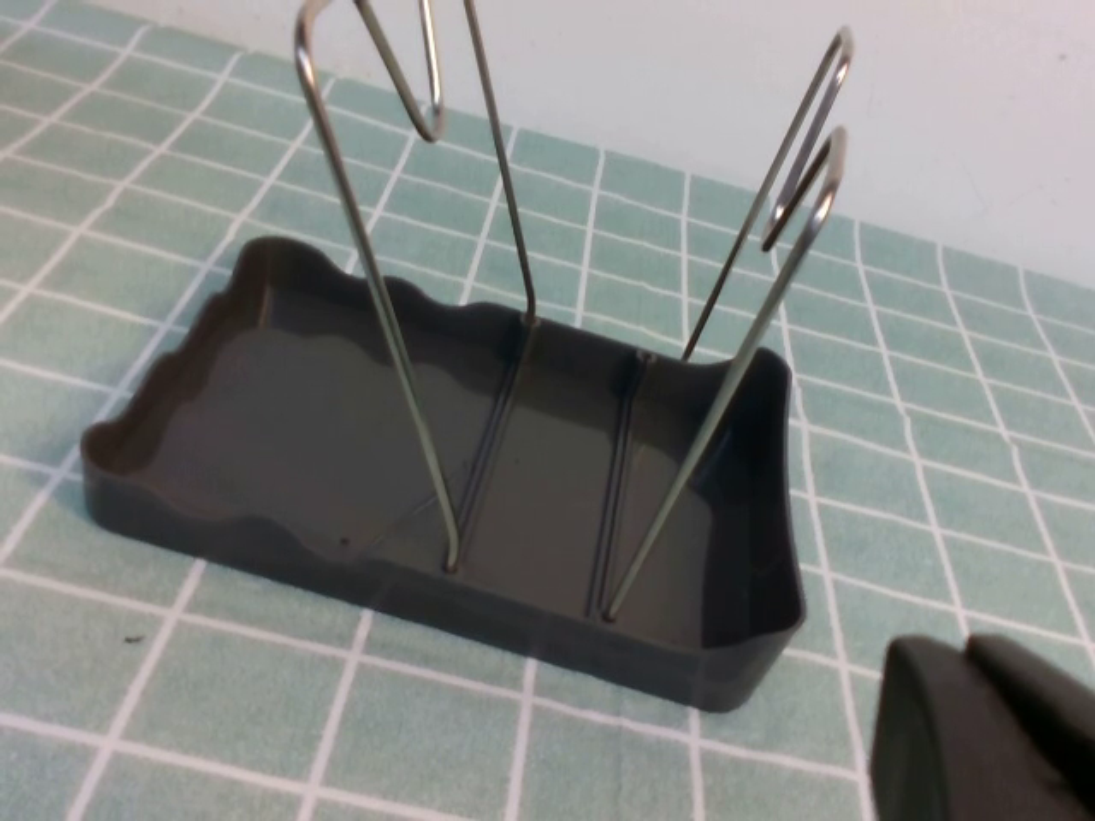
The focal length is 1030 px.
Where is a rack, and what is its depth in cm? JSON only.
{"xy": [290, 413], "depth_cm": 40.4}
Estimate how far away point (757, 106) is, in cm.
64.6
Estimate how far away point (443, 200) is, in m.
0.563
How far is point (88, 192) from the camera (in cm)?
47.9
